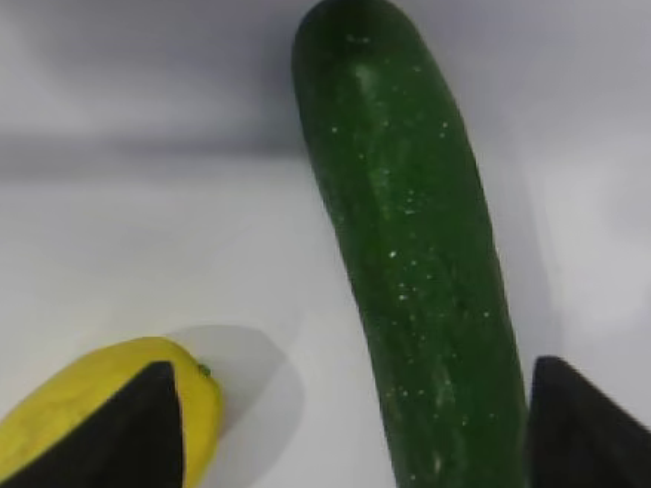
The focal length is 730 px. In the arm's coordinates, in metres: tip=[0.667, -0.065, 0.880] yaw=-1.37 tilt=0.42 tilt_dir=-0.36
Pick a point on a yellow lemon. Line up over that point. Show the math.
Yellow lemon: pixel (80, 387)
Going straight down, the gripper lands at: (267, 318)
Gap right in the picture ≈ -0.048 m
Gap up in the picture ≈ -0.009 m
Picture right, in the arm's axes = (cos(yaw), sin(yaw)) = (cos(-1.37), sin(-1.37)) = (0.199, -0.980)
Picture up, in the arm's axes = (-sin(yaw), cos(yaw)) = (0.980, 0.199)
Move = gap right × picture right + gap up × picture up = -0.048 × (0.199, -0.980) + (-0.009) × (0.980, 0.199) = (-0.018, 0.045) m
New position = tip + move = (0.667, -0.065) + (-0.018, 0.045) = (0.649, -0.020) m
Distance to move = √((-0.018)² + 0.045²) = 0.048 m
Lined up already (within 0.02 m)? 0.048 ≥ 0.02, so no
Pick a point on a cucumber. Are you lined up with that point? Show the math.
Cucumber: pixel (383, 128)
Going straight down, the gripper lands at: (267, 318)
Gap right in the picture ≈ 0.024 m
Gap up in the picture ≈ 0.052 m
Picture right, in the arm's axes = (cos(yaw), sin(yaw)) = (cos(-1.37), sin(-1.37)) = (0.199, -0.980)
Picture up, in the arm's axes = (-sin(yaw), cos(yaw)) = (0.980, 0.199)
Move = gap right × picture right + gap up × picture up = 0.024 × (0.199, -0.980) + 0.052 × (0.980, 0.199) = (0.056, -0.013) m
New position = tip + move = (0.667, -0.065) + (0.056, -0.013) = (0.723, -0.078) m
Distance to move = √(0.056² + (-0.013)²) = 0.057 m
Lined up (within 0.02 m)? 0.057 ≥ 0.02, so no
